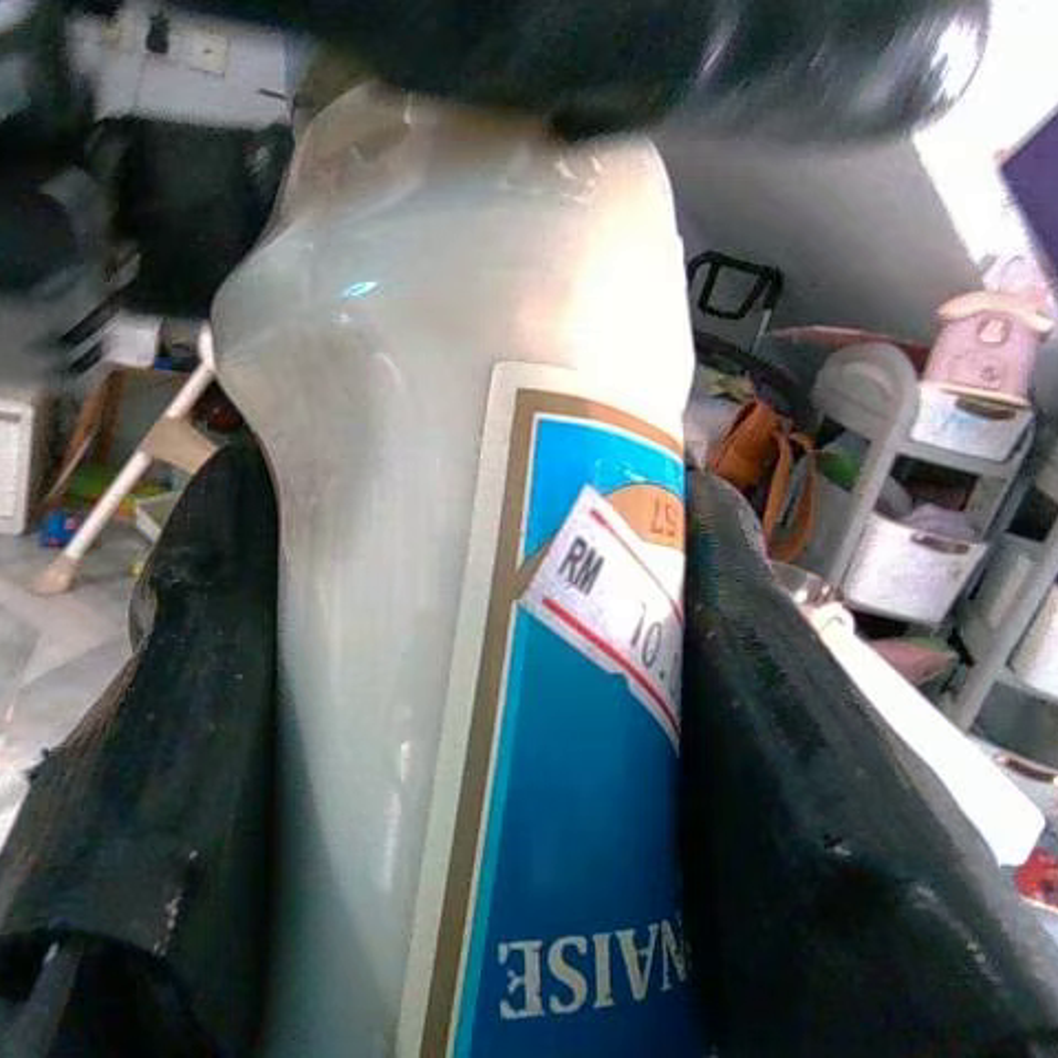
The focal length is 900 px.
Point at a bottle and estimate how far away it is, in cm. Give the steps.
Location: (457, 362)
Opposite edges: (284, 572), (682, 571)
Size in the image = sqrt((682 - 284)^2 + (572 - 571)^2) = 398 px
Real size: about 3.2 cm
Distance = focal length * real size / size in the image = 900 * 3.2 / 398 = 7.2 cm
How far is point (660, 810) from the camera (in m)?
0.07
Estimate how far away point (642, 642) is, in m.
0.07
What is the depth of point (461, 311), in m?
0.07
